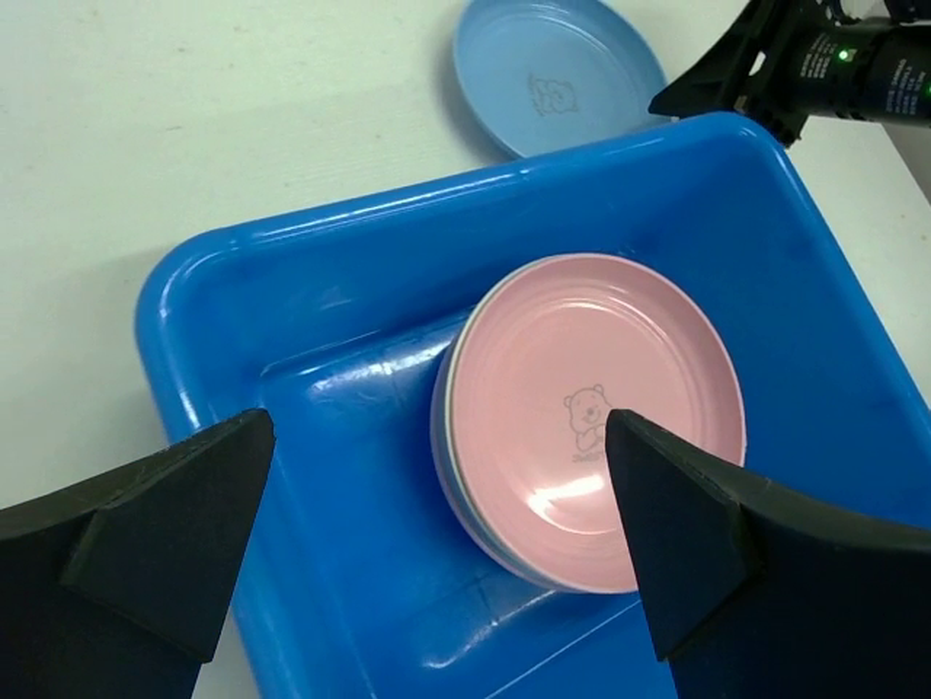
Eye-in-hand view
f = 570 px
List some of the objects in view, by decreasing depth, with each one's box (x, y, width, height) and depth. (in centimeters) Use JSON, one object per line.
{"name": "light blue plate", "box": [454, 0, 214, 157], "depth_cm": 48.7}
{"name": "pink plate", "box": [435, 255, 311, 338], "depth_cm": 34.8}
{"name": "blue plastic bin", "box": [137, 115, 794, 584], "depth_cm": 34.0}

